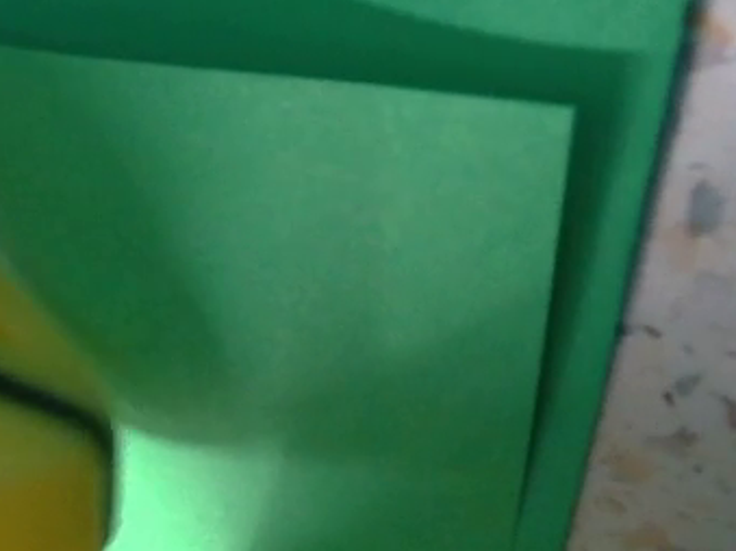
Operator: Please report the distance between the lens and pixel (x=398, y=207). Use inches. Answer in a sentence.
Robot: The z-distance from the camera to pixel (x=398, y=207) is 2.5 in.
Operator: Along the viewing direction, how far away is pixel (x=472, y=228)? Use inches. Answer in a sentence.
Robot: From the lens, pixel (x=472, y=228) is about 2.4 in away.
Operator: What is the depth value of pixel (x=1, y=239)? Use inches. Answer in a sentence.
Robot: Looking through the camera, pixel (x=1, y=239) is about 3.7 in away.
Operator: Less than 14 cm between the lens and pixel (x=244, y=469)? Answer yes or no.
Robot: yes
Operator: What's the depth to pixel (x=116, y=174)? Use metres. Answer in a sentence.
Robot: From where the picture was taken, pixel (x=116, y=174) is about 0.080 m away.
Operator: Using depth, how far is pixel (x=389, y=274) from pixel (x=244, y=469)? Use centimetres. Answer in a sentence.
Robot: Measured in 3D, the distance from pixel (x=389, y=274) to pixel (x=244, y=469) is 2.9 cm.
